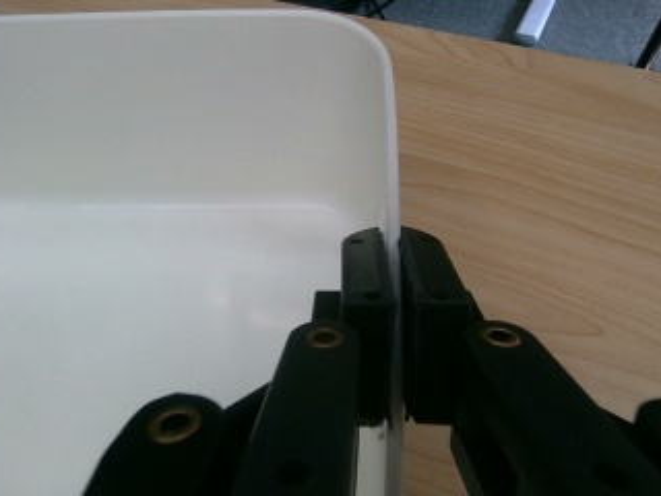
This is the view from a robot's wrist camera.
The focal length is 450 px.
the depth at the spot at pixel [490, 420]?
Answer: 62 mm
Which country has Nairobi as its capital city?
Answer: Kenya.
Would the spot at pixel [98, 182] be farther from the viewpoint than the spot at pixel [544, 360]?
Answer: yes
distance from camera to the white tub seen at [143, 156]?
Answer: 212 mm
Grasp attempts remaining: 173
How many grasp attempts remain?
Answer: 173 grasp attempts.
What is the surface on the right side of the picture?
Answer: A light wood-grain tabletop.
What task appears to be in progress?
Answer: The gripper appears to be grasping a white container by its side wall, possibly to move or lift it.
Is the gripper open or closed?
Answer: The gripper is closed on the thin rim of a white container.
